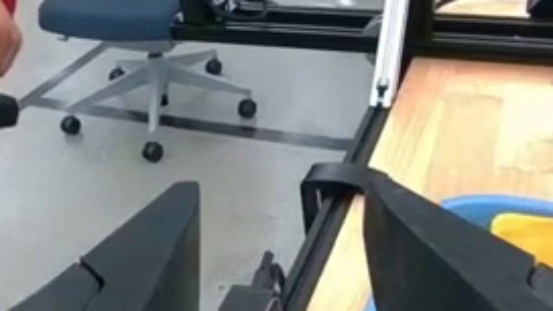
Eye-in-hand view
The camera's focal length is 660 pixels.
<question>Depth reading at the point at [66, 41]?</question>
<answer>About 293.2 centimetres from the camera.</answer>
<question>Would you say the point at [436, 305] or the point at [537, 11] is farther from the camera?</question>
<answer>The farther one is the point at [537, 11].</answer>
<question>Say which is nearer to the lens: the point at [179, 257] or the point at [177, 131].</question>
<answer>The nearer one is the point at [179, 257].</answer>
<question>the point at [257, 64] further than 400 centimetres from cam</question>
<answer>No.</answer>
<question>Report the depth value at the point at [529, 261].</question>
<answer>It's roughly 7.8 centimetres from the lens.</answer>
